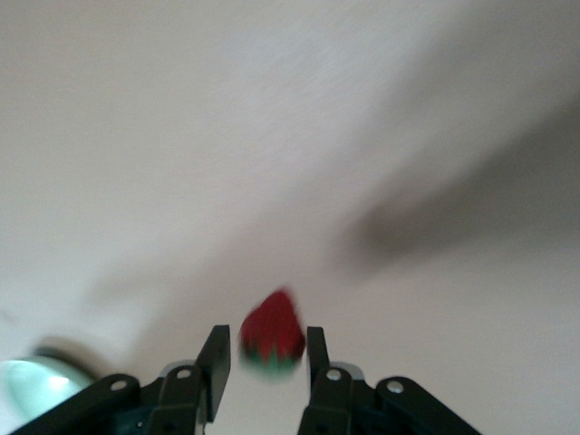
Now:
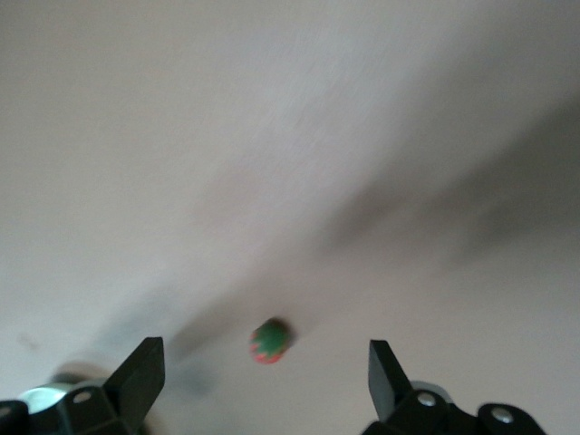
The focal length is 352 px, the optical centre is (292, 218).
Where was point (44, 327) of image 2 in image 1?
[21, 300]
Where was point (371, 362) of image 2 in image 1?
on the gripper
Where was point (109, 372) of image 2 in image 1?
[86, 345]
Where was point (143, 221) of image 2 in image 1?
[113, 194]
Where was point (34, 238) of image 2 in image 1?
[5, 210]
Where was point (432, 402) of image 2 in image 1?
on the gripper
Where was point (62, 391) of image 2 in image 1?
[40, 364]
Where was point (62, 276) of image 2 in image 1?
[35, 249]
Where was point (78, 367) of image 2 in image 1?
[56, 340]
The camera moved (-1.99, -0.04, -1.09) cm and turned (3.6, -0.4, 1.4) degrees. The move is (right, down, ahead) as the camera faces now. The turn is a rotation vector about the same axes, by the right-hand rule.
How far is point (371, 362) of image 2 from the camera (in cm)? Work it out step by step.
In image 1: it moves with the camera, so can't triangulate
Depth ≈ 14.3 cm
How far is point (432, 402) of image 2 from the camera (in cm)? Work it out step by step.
In image 1: it moves with the camera, so can't triangulate
Depth ≈ 10.1 cm
